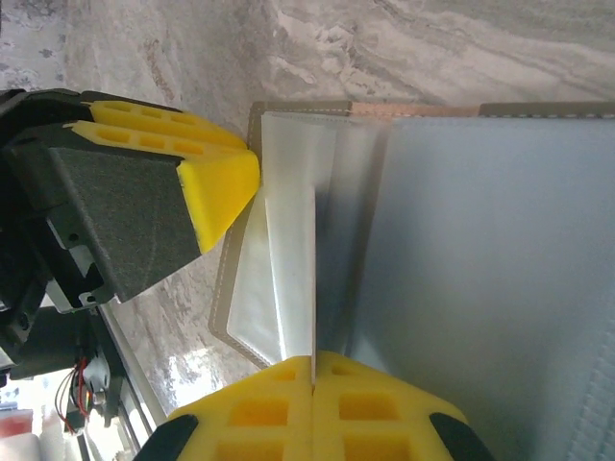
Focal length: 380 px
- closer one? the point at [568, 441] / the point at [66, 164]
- That's the point at [568, 441].
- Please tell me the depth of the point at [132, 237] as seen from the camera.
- I'd say 0.122 m.
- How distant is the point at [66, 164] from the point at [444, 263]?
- They're about 0.106 m apart.
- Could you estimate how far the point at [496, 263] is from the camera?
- It's roughly 0.084 m from the lens.
